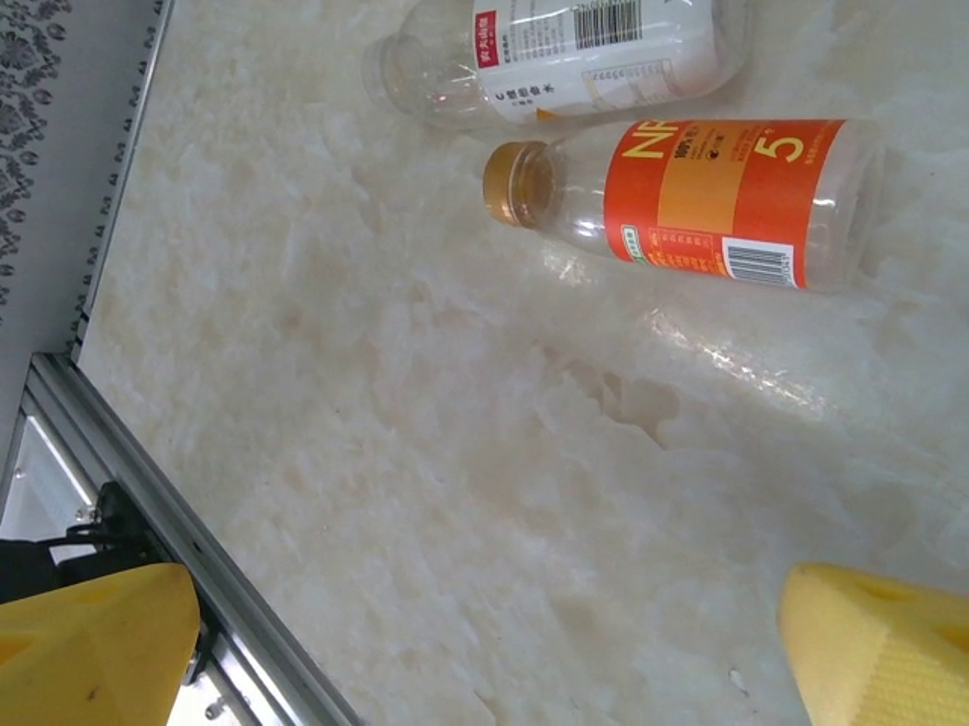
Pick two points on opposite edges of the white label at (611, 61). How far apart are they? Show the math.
True size ≈ 9.9 cm
Edges: (477, 61), (715, 61)
Size in pixels = 715 − 477 = 238 px
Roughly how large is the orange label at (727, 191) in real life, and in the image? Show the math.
True size ≈ 7.5 cm
Edges: (607, 174), (812, 203)
Size in pixels = √((812 − 607)² + (203 − 174)²) = 207 px
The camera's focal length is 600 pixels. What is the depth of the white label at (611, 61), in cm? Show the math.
Distance = focal length × true size / size in pixels = 600 × 9.9 / 238 = 25.0 cm
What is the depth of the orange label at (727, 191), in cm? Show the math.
Distance = focal length × true size / size in pixels = 600 × 7.5 / 207 = 21.7 cm
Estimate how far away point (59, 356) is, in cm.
67.0
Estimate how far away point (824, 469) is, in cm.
24.3
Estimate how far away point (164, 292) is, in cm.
51.1
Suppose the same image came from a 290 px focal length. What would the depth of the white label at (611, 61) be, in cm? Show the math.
Distance = focal length × true size / size in pixels = 290 × 9.9 / 238 = 12.1 cm
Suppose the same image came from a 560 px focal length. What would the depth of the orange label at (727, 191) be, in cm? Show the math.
Distance = focal length × true size / size in pixels = 560 × 7.5 / 207 = 20.3 cm
